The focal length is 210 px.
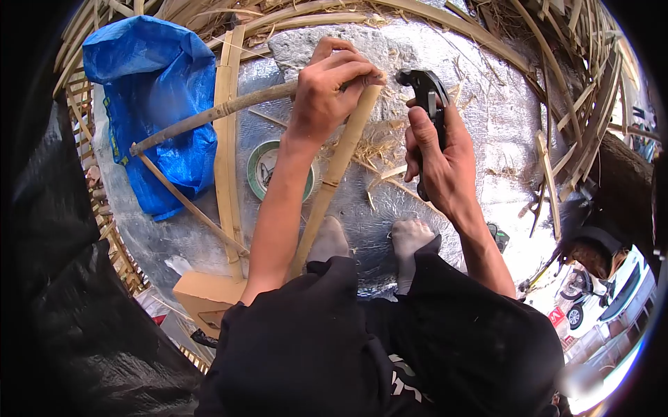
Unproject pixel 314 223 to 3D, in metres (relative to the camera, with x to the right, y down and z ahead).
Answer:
(-0.048, 0.033, 0.374)

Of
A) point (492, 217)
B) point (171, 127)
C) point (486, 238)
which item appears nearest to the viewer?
point (486, 238)

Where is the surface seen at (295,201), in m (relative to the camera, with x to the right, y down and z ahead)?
(-0.064, -0.004, 0.289)

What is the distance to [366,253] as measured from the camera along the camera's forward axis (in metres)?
0.47

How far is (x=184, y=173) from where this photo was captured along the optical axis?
1.009 ft

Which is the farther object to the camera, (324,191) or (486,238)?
(324,191)

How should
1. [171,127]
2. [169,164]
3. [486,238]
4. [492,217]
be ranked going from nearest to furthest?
[486,238] < [171,127] < [169,164] < [492,217]

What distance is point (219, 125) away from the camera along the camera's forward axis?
334 millimetres

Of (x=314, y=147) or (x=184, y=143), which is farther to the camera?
(x=184, y=143)

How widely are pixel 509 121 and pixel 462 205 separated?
1.073 feet

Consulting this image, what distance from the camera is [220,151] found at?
1.170ft

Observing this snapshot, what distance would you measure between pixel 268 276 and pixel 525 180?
623 millimetres

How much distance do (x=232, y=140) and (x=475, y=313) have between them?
1.546 feet

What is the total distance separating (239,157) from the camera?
0.39 metres

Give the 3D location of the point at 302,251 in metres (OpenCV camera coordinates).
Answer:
(-0.079, 0.094, 0.420)

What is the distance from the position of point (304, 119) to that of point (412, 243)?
0.33m

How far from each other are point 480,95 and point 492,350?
0.42 meters

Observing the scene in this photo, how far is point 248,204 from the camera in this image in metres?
0.44

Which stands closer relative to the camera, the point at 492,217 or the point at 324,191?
the point at 324,191

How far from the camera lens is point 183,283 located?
1.575ft

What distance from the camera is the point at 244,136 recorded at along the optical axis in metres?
0.37

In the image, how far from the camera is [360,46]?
228 millimetres

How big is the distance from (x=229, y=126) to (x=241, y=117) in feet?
0.10
